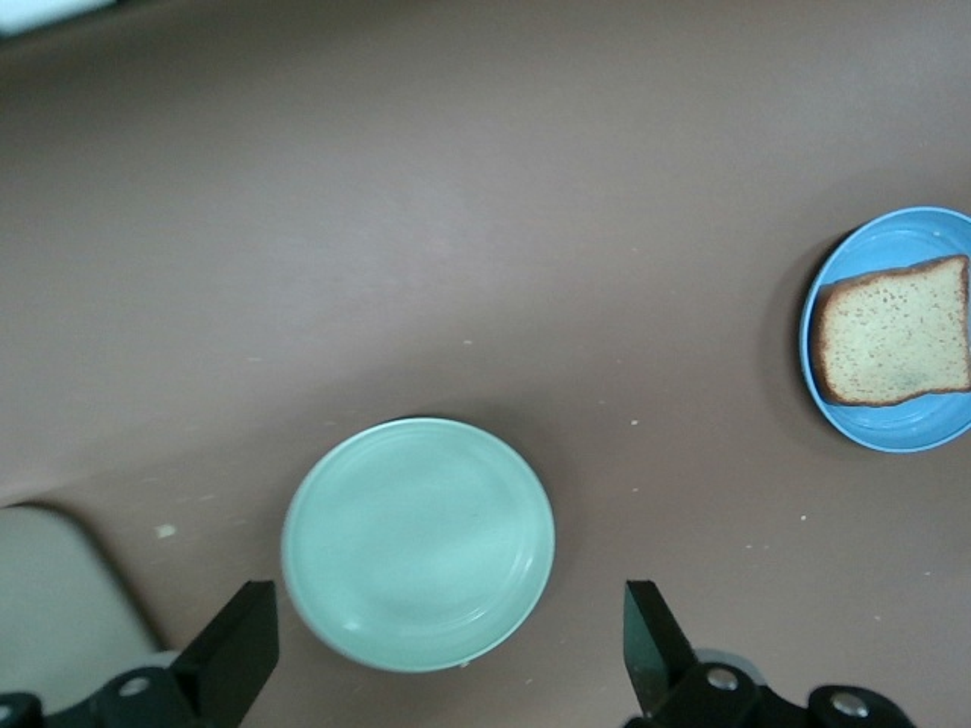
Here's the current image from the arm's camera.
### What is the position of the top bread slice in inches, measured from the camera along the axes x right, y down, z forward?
[12.6, -0.8, 18.5]

